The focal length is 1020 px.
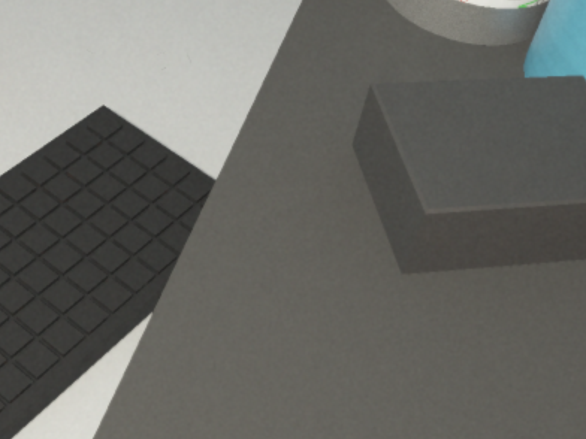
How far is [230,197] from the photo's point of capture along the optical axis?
27.0 centimetres

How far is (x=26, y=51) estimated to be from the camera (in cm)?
70.5

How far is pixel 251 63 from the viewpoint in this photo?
28.99 inches

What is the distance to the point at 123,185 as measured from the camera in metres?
0.61

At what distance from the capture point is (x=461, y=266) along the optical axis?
26.5cm

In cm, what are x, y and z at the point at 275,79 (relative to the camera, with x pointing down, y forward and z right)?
(-4.2, 30.4, -0.5)

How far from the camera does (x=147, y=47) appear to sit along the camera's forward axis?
729 mm

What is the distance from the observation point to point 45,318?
54.3 centimetres

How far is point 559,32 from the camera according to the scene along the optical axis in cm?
30.1

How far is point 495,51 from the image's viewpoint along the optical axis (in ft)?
1.08
